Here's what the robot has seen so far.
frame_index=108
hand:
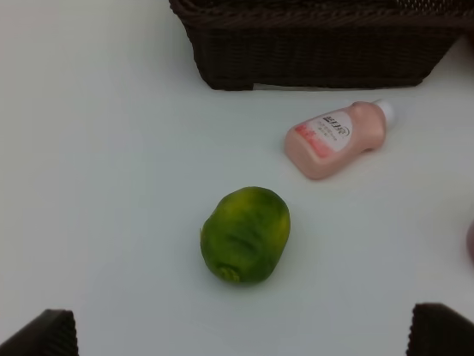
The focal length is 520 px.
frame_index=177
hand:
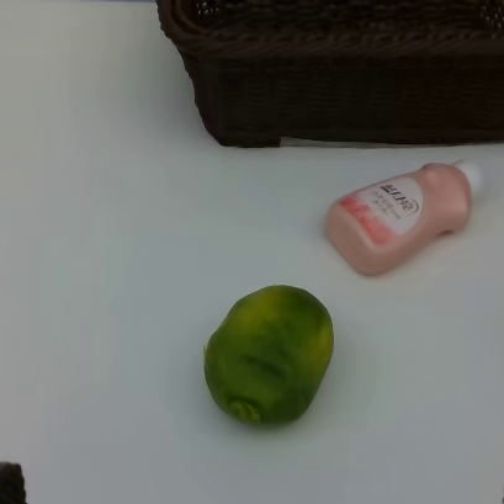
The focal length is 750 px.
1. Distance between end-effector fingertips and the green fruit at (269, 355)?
9.2 in, roughly.
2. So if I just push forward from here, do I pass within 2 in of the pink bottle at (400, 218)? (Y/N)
N
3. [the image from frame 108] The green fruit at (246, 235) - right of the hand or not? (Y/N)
Y
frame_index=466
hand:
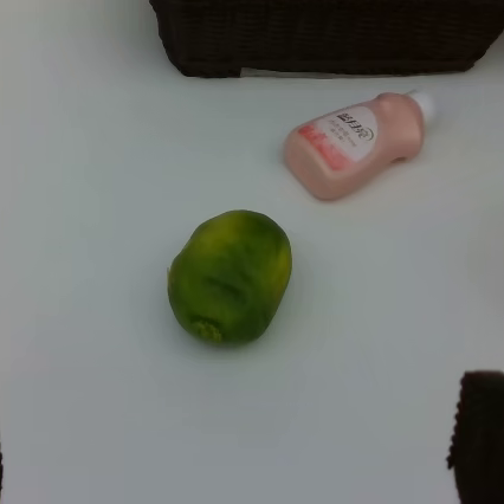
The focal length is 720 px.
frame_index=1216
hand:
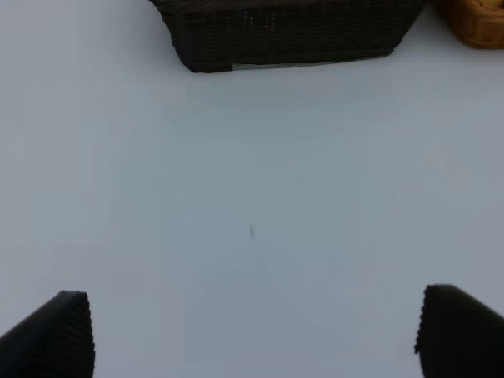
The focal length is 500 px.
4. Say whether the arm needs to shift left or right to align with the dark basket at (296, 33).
The dark basket at (296, 33)? right.
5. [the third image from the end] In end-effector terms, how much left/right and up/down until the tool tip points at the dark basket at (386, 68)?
Approximately 3.2 in to the right and 1.1 in up.
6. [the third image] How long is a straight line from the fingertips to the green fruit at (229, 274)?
I'd put it at 9.2 in.
